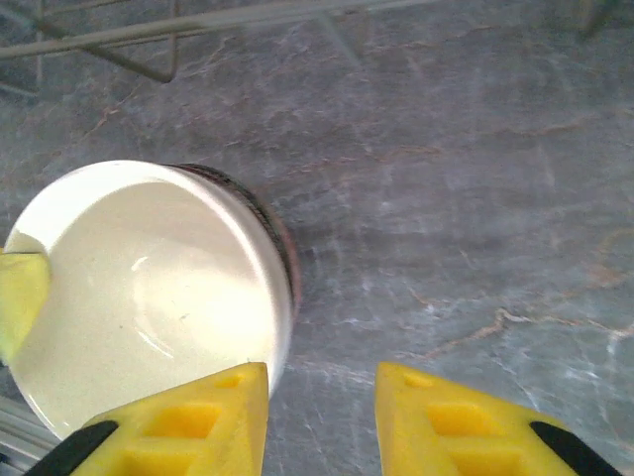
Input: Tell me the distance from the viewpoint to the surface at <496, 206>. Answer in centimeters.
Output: about 19.0 cm
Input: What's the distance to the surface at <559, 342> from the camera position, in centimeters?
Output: about 18.2 cm
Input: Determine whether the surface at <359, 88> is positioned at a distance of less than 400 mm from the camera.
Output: yes
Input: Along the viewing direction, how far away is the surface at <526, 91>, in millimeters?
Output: about 183 mm
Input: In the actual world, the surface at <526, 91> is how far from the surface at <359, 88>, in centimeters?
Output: about 8.3 cm
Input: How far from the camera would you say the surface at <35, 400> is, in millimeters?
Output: about 156 mm
